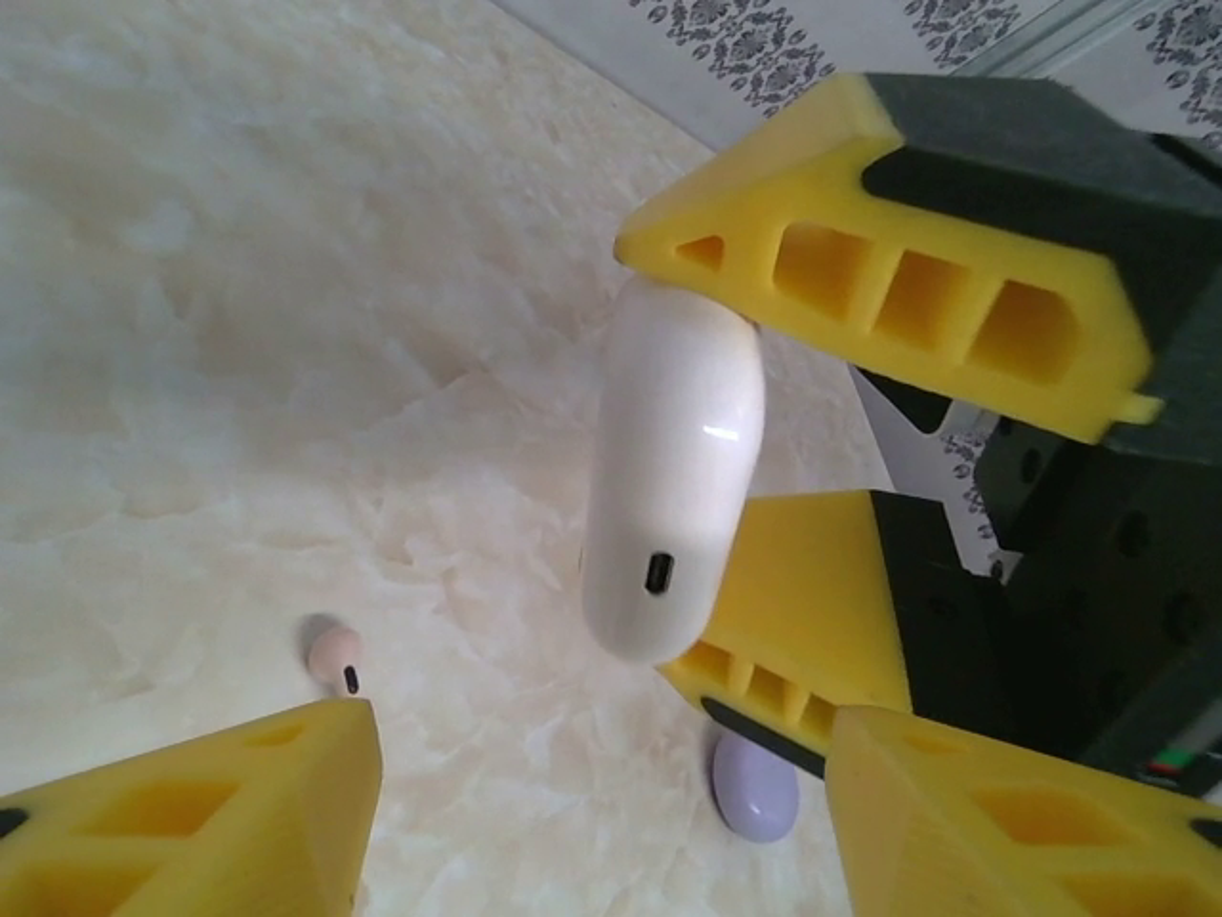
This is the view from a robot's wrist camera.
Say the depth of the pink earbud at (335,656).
Somewhere near 209 mm.

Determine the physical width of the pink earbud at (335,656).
Just about 14 mm.

